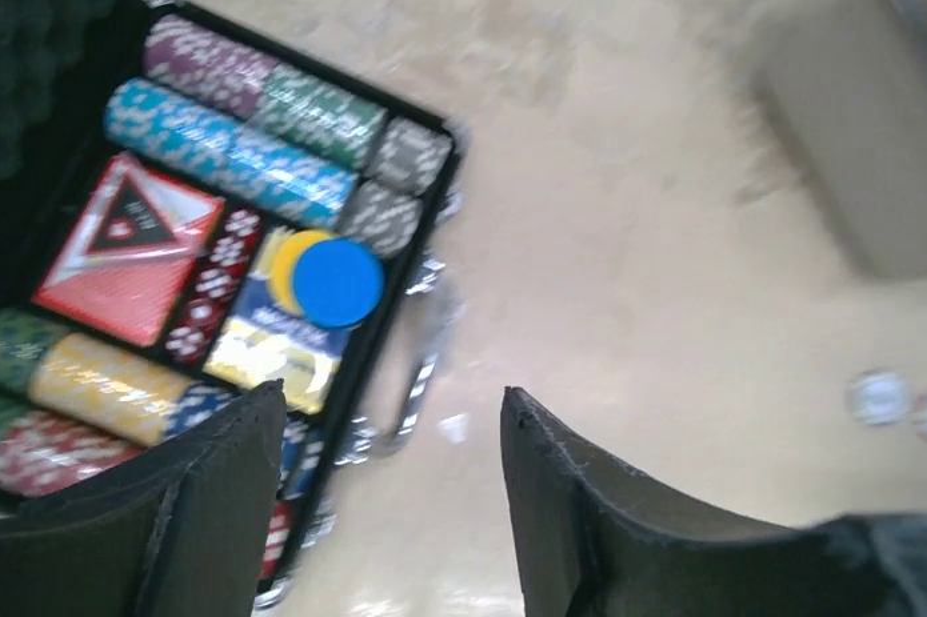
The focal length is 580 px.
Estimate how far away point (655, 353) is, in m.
0.388
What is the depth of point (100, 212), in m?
0.310
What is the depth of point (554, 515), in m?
0.090
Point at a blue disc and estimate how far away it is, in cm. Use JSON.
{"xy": [338, 271], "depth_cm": 32.0}
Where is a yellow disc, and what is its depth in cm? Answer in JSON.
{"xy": [307, 237], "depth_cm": 32.5}
